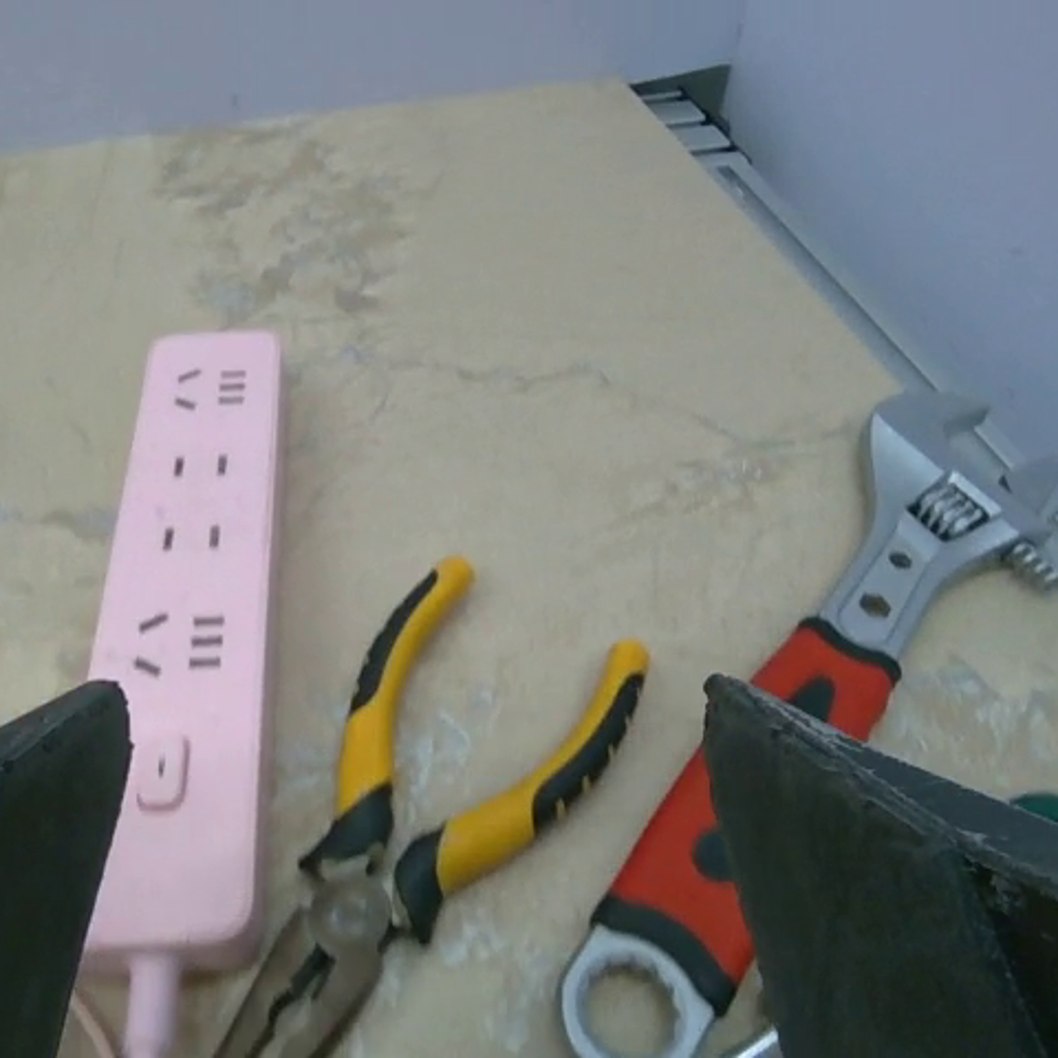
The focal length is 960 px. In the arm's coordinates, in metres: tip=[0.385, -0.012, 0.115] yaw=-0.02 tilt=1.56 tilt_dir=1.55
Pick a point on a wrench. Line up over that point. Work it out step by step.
Wrench: pixel (951, 519)
Where the gripper would land: (434, 931)
Gap right in the picture ≈ 0.159 m
Gap up in the picture ≈ 0.120 m
Picture right, in the arm's axes = (cos(yaw), sin(yaw)) = (cos(-0.02), sin(-0.02)) = (1.000, -0.020)
Picture up, in the arm's axes = (-sin(yaw), cos(yaw)) = (0.020, 1.000)
Move = gap right × picture right + gap up × picture up = 0.159 × (1.000, -0.020) + 0.120 × (0.020, 1.000) = (0.161, 0.117) m
Target = tip + move = (0.385, -0.012) + (0.161, 0.117) = (0.546, 0.105) m
Distance to move = √(0.161² + 0.117²) = 0.199 m
Already lined up (within 0.02 m)? 0.199 ≥ 0.02, so no
